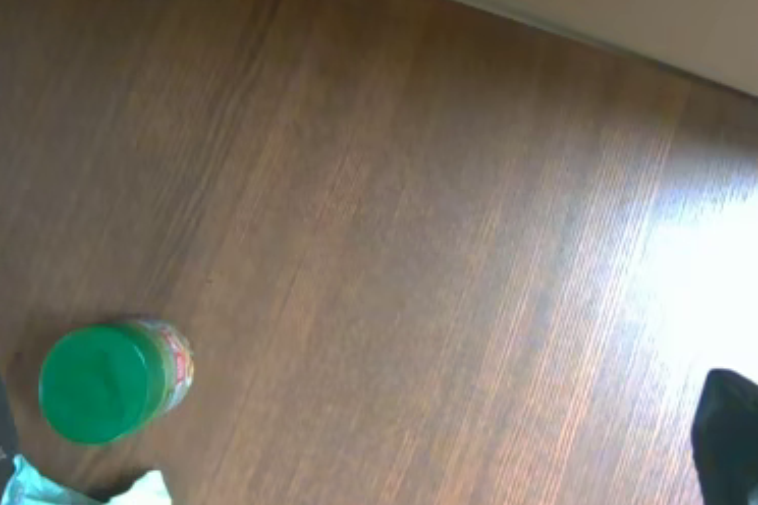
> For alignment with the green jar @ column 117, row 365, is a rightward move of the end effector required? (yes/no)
no
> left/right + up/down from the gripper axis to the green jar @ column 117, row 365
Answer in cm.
left 13.8 cm, down 18.8 cm
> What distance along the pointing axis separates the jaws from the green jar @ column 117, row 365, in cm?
around 21.8 cm
